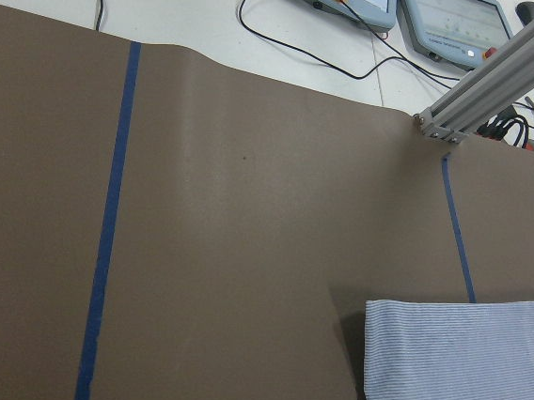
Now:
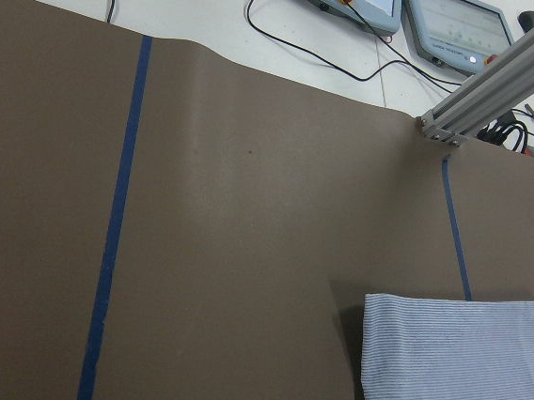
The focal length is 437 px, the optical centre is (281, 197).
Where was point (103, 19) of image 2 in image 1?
[92, 26]
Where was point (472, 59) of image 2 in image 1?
[470, 53]
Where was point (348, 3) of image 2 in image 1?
[342, 0]
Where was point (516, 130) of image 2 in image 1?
[517, 125]
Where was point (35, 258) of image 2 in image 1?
[24, 276]
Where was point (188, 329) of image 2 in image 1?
[184, 343]
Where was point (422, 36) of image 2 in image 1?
[418, 31]
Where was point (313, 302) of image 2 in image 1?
[313, 310]
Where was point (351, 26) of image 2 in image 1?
[345, 24]
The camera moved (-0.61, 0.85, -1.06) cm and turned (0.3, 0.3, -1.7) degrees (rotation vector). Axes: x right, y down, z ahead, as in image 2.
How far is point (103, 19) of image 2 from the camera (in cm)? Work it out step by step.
In image 1: (92, 26)
Lens distortion: small
Without the rotation = (92, 26) rotated by (-0.3, -0.3, 1.7) degrees = (95, 23)
Parallax in x = 95 - 103 = -8 px, too small to triangulate
Estimated depth ≈ 58.8 cm
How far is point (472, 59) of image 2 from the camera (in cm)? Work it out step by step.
In image 1: (470, 53)
Lens distortion: small
Without the rotation = (470, 53) rotated by (-0.3, -0.3, 1.7) degrees = (471, 61)
Parallax in y = 61 - 59 = 2 px, too small to triangulate
Estimated depth ≈ 89.2 cm
